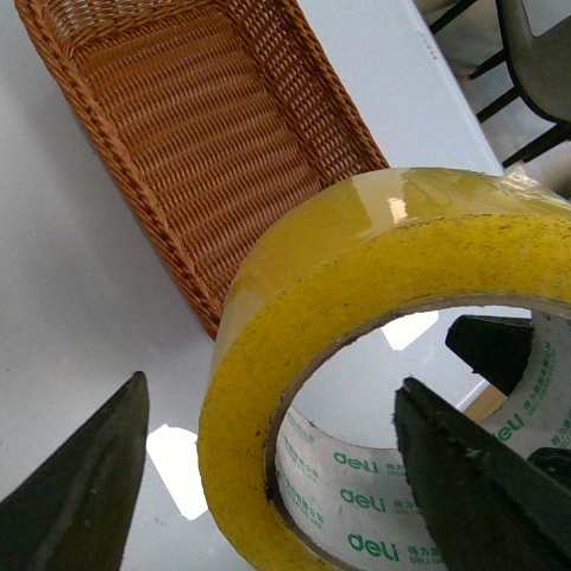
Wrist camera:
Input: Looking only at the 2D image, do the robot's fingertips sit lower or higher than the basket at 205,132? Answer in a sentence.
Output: In the 2D image, the robot's fingertips appear lower than the basket at 205,132.
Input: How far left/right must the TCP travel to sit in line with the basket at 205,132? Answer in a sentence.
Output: My estimate is 28 millimetres to the left.
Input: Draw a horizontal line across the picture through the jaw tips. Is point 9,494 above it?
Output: No.
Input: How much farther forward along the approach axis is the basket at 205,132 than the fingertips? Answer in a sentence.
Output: The basket at 205,132 is 390 millimetres ahead.
